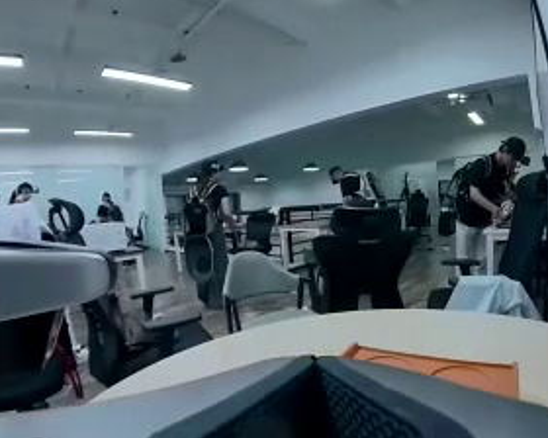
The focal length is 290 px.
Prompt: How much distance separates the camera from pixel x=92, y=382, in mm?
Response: About 1709 mm from the camera.

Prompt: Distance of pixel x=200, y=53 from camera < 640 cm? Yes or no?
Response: yes

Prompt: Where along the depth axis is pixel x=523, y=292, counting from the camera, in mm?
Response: 1055 mm from the camera.

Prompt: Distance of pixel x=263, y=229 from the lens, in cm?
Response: 428.3 cm or so.

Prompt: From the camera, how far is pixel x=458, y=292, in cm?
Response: That's 113.9 cm.

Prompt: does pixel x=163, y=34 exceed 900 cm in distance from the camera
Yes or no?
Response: no

